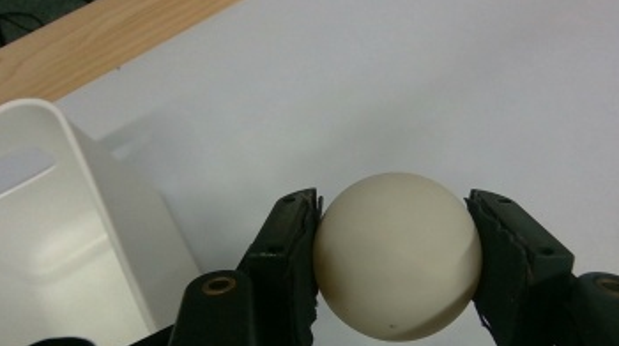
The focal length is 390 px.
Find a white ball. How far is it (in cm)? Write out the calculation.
Location: (397, 248)
Edges: (313, 256), (480, 256)
Apparent size = 480 - 313 = 167 px
Actual size ≈ 3.8 cm
Distance = focal length · actual size / apparent size = 390 · 3.8 / 167 = 8.9 cm
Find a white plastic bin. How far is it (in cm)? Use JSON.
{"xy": [91, 269], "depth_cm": 23.5}
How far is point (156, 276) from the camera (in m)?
0.159
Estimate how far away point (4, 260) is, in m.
0.216
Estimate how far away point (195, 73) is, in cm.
27.8
